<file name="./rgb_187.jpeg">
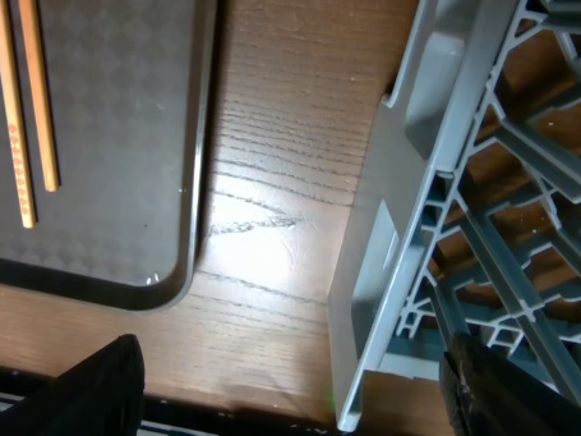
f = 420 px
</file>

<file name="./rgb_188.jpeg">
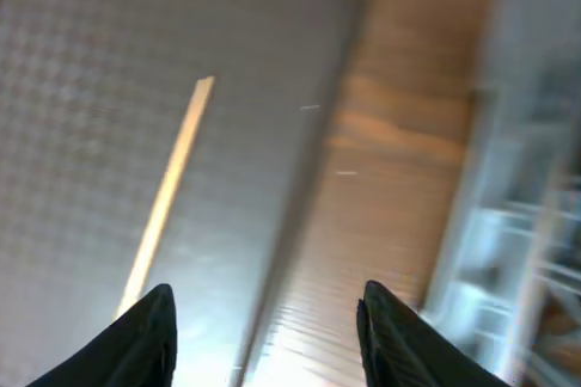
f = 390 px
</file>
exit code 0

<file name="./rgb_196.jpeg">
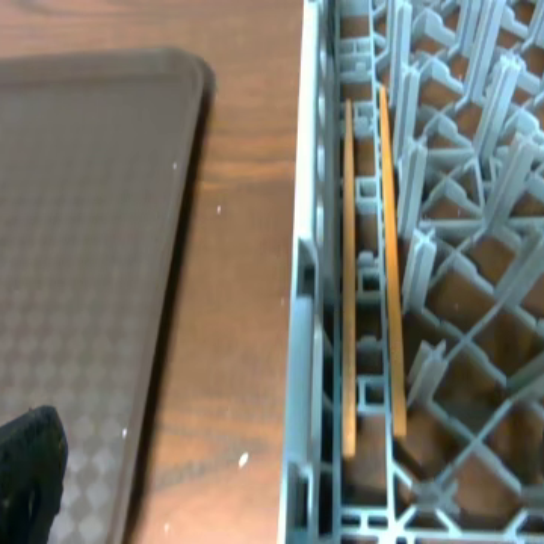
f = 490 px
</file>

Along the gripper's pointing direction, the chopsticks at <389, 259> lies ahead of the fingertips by 20 cm.
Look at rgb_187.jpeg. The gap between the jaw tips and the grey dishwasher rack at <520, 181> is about 20 cm.
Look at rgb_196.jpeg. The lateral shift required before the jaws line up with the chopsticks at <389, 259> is 5 cm right.
